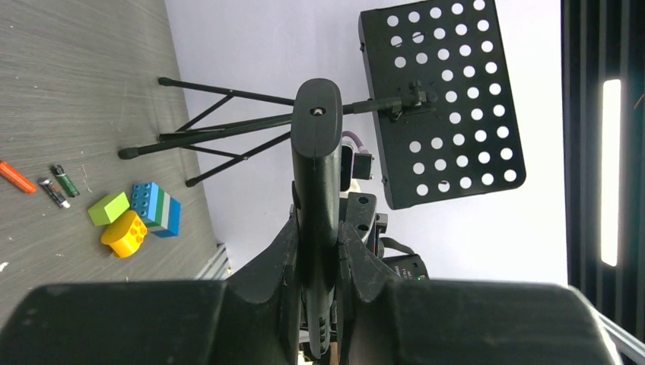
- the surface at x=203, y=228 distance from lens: 79.0cm.
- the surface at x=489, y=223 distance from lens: 88.3cm.
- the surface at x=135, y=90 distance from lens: 58.2cm.
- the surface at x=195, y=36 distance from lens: 78.5cm.
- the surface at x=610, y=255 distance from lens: 219.4cm.
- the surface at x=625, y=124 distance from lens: 194.6cm.
